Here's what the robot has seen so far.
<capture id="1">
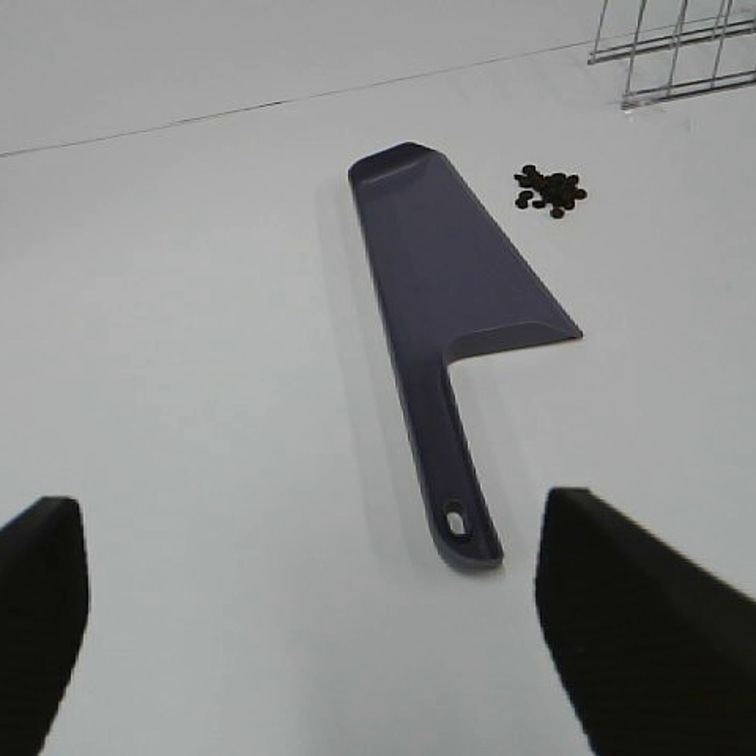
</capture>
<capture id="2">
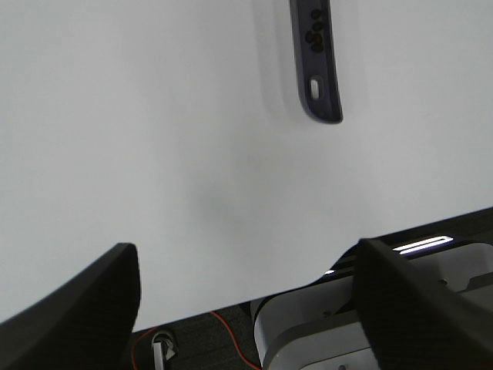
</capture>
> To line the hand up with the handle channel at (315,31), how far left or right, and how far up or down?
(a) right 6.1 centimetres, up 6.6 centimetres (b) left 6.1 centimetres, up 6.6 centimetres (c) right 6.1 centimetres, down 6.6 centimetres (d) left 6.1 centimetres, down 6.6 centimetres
a
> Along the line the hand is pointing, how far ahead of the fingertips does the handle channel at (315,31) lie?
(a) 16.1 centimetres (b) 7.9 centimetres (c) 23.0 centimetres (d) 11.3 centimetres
c
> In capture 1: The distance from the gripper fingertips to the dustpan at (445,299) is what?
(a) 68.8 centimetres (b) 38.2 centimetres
b
